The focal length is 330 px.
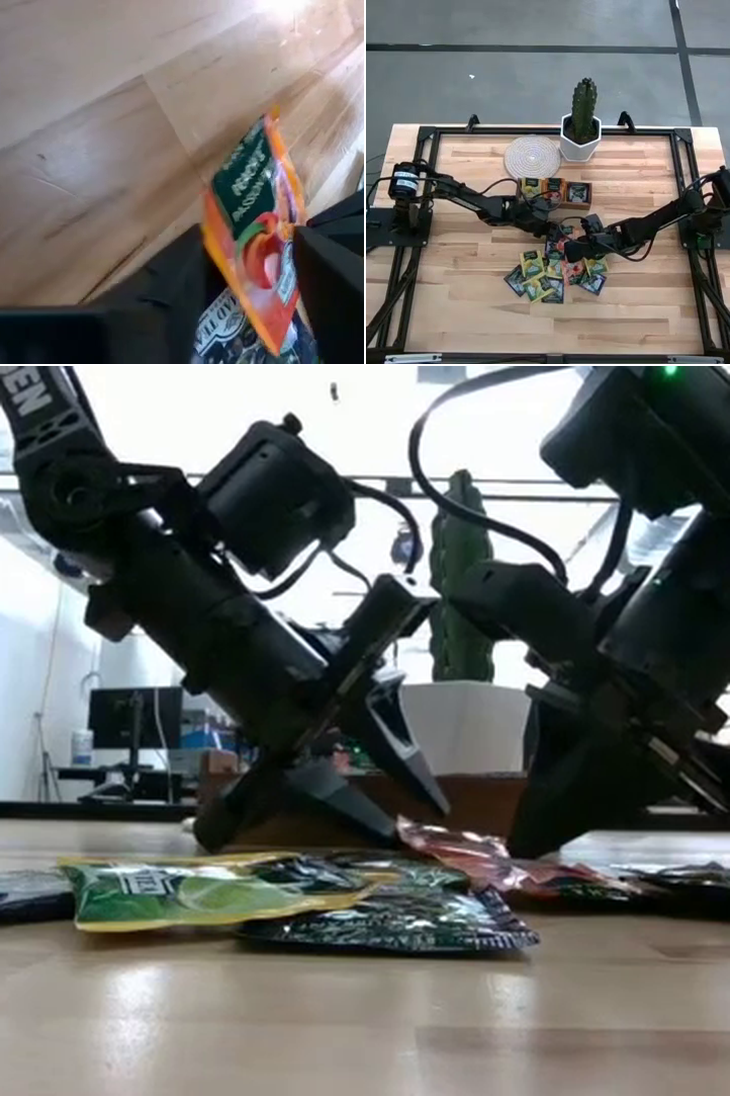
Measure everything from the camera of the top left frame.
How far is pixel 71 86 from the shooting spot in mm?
86

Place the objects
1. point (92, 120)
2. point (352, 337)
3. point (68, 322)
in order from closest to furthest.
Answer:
1. point (68, 322)
2. point (352, 337)
3. point (92, 120)

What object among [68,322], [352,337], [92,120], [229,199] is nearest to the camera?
[68,322]

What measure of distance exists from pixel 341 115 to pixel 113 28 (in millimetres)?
125

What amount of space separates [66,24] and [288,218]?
0.310ft

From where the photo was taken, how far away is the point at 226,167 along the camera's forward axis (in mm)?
113

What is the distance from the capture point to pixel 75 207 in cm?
8.6

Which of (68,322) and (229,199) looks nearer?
(68,322)

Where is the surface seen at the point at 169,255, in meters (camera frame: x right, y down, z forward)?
(-0.003, 0.018, 0.080)

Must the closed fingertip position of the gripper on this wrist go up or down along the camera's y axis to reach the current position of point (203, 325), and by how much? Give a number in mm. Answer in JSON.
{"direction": "down", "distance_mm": 26}

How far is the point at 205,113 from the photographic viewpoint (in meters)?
0.111

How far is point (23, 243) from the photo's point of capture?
80mm

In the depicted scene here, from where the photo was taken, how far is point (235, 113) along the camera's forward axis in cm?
11.9

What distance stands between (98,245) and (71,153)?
0.081 feet

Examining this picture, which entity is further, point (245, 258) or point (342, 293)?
point (245, 258)

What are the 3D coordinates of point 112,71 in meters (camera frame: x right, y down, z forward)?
(-0.018, -0.030, 0.092)

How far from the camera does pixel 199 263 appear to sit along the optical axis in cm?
8.7

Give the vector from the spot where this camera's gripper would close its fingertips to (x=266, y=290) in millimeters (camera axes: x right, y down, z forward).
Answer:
(4, 17, 2)

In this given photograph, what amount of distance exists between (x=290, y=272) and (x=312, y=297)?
0.034 meters

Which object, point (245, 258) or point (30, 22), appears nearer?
point (30, 22)

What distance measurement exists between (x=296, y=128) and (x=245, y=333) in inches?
3.42

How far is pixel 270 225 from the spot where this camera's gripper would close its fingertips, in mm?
10

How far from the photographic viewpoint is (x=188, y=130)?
0.350 feet

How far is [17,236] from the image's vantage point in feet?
0.259

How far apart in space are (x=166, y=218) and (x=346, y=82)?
0.131m

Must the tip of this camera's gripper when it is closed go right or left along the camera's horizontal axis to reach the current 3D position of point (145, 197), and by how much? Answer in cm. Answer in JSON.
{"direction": "left", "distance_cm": 3.5}

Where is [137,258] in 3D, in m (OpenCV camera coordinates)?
(-0.012, 0.022, 0.096)
